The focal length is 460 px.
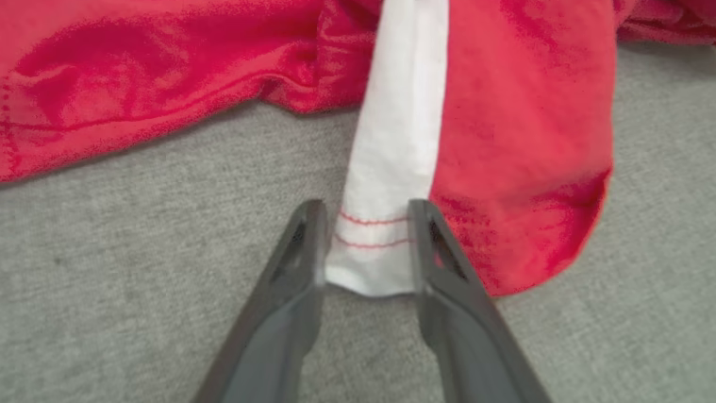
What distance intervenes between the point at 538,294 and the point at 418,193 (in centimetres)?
4.9

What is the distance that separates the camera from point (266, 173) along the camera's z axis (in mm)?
123

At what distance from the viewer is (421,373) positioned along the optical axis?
10.9cm

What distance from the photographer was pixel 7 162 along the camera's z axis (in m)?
0.104

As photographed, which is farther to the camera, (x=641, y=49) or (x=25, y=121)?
(x=641, y=49)

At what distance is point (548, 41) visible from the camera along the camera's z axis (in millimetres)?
114

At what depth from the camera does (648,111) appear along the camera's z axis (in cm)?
17.1

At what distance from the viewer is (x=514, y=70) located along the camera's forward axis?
0.370 ft

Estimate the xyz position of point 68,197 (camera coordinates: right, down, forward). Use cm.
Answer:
(-6.6, -0.1, 10.8)

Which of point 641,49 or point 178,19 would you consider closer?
point 178,19

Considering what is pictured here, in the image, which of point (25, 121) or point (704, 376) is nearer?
point (25, 121)

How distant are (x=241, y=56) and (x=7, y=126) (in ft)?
0.186

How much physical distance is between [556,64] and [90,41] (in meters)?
0.115

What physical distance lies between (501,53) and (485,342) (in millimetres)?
75

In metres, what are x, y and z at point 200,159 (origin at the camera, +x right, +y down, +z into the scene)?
(-0.040, -0.011, 0.120)

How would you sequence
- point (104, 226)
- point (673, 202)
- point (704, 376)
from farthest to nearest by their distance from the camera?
point (673, 202) > point (704, 376) > point (104, 226)

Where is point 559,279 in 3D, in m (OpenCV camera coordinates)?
(0.057, 0.022, 0.128)

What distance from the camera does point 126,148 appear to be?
0.117 metres

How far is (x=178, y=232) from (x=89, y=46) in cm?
5.0

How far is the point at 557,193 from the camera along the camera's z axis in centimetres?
11.2

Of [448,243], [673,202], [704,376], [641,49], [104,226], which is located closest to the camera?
[448,243]

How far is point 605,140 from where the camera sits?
0.112 meters

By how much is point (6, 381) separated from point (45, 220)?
34 millimetres
